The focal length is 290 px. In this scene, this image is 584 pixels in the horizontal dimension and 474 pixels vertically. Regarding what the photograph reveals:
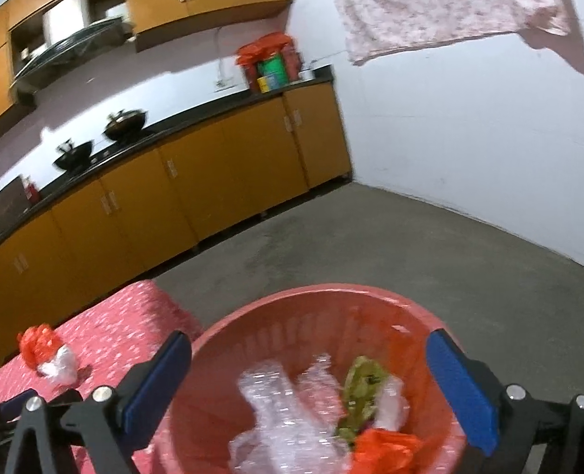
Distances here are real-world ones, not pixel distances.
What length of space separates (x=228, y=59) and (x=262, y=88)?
42.5 cm

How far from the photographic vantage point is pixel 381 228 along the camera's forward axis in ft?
4.436

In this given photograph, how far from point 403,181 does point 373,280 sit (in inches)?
30.28

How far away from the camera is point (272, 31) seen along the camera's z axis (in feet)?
6.136

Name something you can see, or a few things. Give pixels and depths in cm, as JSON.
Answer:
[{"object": "red basket", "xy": [265, 319], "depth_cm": 32.4}]

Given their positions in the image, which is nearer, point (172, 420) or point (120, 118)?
point (172, 420)

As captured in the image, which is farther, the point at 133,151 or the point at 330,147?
the point at 330,147

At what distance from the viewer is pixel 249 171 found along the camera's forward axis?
165.1cm

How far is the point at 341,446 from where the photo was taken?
0.685ft

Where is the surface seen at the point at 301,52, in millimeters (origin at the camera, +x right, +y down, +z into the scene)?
(52, -1364, 1780)

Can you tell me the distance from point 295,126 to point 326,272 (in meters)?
0.969

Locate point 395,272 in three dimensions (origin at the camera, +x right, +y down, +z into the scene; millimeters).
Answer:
(397, 136, 1044)

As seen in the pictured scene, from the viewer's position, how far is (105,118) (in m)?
1.586

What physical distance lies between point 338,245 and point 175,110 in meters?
1.517

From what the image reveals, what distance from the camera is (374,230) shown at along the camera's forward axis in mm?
1361

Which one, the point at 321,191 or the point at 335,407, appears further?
the point at 321,191

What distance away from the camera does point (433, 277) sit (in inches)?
37.34

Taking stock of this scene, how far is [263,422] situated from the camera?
0.776 ft
